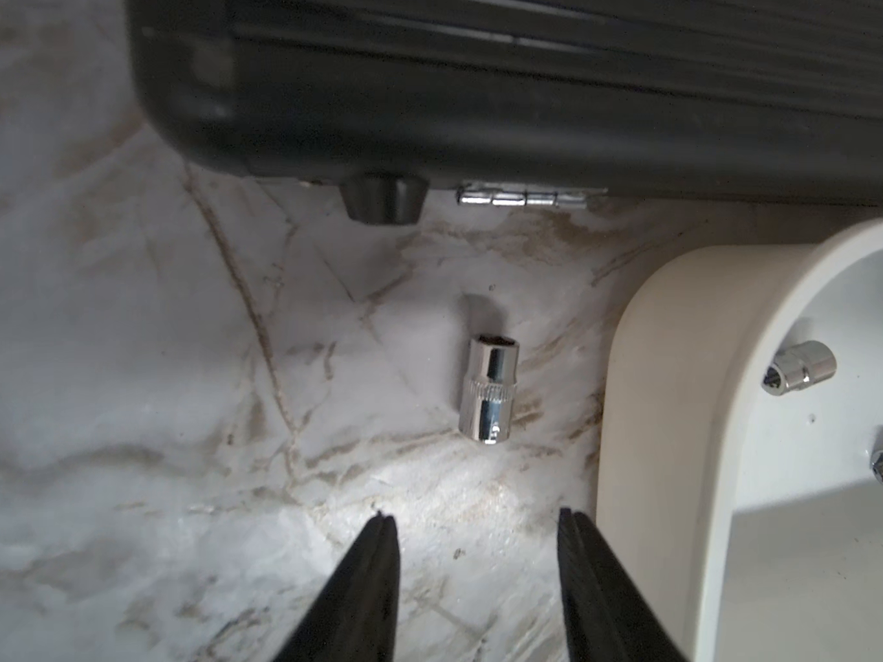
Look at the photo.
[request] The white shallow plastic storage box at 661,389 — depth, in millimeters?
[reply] 118 millimeters
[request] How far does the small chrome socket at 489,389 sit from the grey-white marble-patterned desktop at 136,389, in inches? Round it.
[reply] 4 inches
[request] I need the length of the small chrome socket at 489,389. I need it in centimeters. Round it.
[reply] 3 centimeters
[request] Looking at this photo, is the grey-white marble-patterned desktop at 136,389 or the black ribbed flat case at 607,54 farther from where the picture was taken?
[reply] The grey-white marble-patterned desktop
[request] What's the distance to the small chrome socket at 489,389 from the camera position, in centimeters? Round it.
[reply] 13 centimeters
